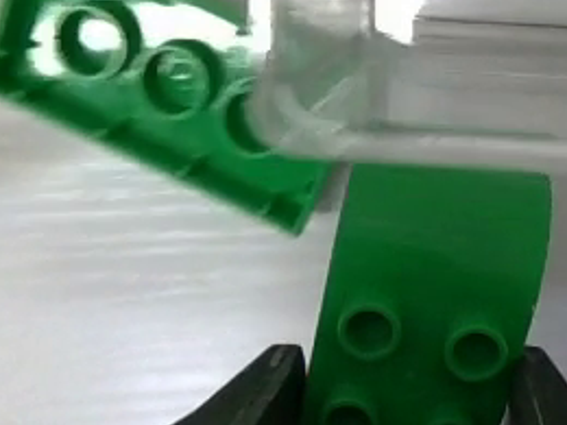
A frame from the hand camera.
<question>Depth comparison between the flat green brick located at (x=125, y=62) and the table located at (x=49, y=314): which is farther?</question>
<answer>table</answer>
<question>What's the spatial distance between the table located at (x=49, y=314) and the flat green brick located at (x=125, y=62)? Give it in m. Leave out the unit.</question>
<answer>0.061</answer>
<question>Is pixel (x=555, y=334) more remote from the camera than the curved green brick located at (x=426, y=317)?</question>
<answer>Yes.</answer>
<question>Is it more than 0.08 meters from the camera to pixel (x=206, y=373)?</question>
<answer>Yes.</answer>
